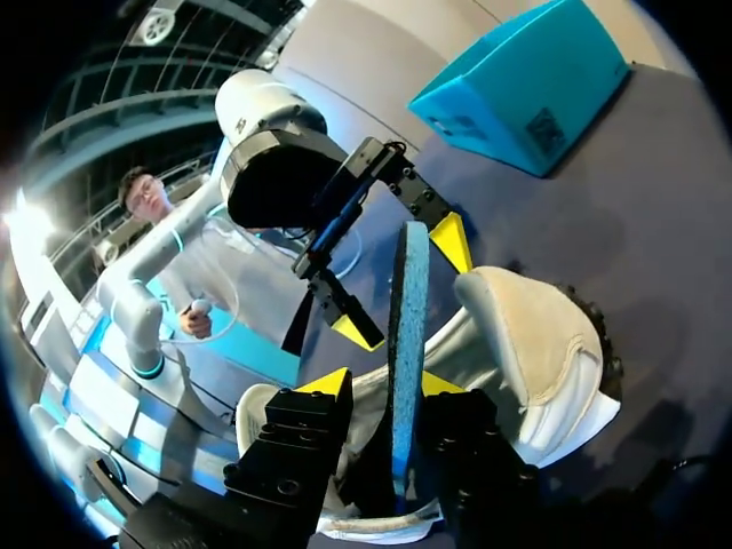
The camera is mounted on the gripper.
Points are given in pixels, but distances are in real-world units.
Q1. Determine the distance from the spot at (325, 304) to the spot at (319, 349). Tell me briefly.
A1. roughly 37.0 centimeters

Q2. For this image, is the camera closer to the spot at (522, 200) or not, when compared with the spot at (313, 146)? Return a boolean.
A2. false

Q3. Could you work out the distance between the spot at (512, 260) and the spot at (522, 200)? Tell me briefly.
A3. 8.0 centimeters

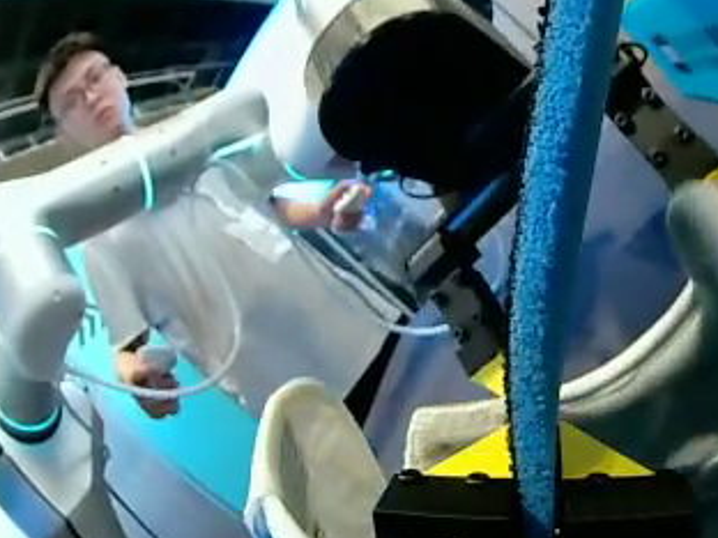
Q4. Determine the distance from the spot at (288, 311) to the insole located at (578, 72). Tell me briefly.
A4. roughly 84.8 centimeters

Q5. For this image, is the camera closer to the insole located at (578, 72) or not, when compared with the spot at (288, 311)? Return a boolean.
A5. true

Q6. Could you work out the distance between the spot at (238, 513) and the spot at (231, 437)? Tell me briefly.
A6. 39.4 centimeters

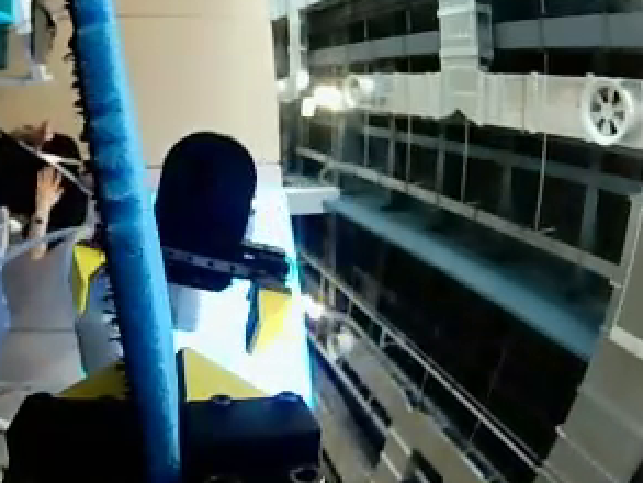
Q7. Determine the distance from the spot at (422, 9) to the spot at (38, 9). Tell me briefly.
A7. roughly 479.4 centimeters

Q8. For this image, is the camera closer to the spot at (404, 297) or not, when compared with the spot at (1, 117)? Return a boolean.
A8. false

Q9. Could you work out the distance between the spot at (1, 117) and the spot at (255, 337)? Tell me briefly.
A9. 219.7 centimeters

